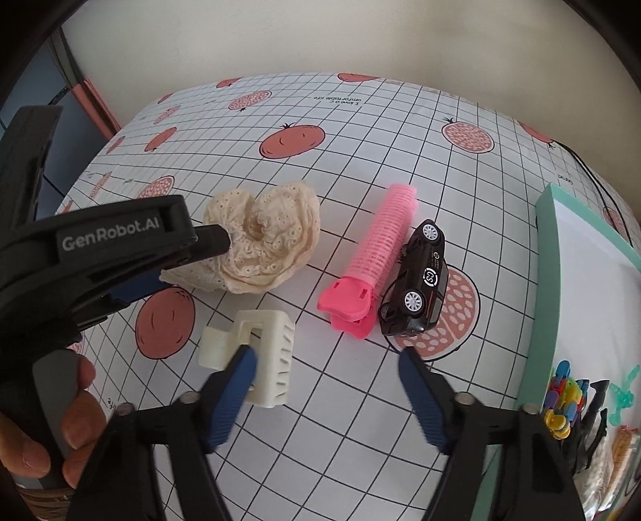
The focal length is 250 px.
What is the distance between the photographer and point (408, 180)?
186 mm

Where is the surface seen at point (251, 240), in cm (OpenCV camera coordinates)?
(-4.3, -2.6, 13.8)

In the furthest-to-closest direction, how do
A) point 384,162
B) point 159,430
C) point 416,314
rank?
point 384,162 → point 416,314 → point 159,430

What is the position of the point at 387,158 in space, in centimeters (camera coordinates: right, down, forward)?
(5.6, -11.5, 19.9)

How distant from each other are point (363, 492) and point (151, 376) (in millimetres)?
175

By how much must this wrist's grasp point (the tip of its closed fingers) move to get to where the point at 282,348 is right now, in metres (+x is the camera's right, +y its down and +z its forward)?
(-0.023, -0.004, -0.007)

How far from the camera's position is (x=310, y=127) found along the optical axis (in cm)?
23.4

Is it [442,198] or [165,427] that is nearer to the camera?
[165,427]

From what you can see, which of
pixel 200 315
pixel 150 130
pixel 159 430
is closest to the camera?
pixel 159 430

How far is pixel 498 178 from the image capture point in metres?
0.180

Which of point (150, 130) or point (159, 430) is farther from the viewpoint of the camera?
point (150, 130)

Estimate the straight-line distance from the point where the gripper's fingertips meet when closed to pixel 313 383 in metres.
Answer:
0.025

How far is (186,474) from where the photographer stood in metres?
0.042

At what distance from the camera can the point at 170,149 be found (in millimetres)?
273

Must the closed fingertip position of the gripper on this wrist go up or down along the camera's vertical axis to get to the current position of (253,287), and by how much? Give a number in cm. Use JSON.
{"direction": "up", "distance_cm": 3.5}

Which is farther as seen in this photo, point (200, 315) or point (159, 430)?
point (200, 315)

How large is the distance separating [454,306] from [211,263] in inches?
6.04

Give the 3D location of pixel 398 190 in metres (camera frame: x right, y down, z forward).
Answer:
(0.050, -0.064, 0.153)

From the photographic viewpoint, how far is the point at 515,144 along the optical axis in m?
0.199

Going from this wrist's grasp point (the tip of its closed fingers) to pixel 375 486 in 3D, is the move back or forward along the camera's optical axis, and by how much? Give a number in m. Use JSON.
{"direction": "back", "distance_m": 0.022}

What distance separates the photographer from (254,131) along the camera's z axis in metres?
0.247

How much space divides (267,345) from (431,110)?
0.318 m

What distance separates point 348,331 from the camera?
14.3cm

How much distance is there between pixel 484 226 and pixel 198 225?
24.4 cm

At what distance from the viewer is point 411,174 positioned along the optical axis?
0.621 ft

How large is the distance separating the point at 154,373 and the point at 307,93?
1.252 ft

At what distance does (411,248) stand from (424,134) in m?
0.167
